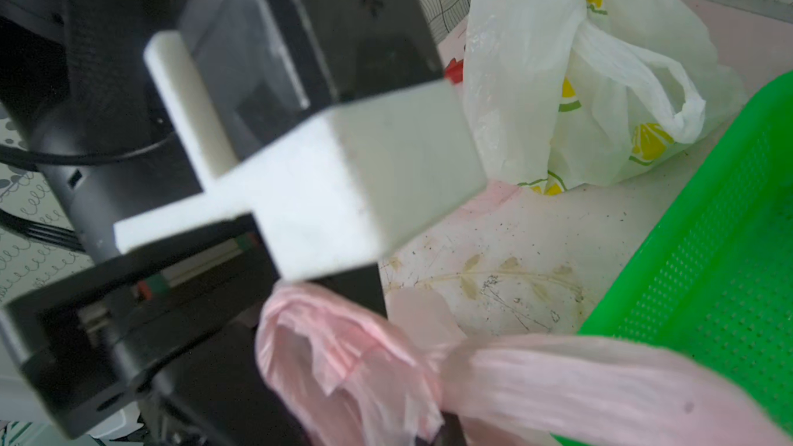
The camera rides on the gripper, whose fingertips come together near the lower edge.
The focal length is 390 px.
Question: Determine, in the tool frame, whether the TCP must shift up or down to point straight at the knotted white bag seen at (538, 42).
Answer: up

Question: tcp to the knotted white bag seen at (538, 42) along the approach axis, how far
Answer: 28 cm

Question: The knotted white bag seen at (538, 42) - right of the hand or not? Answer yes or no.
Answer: yes

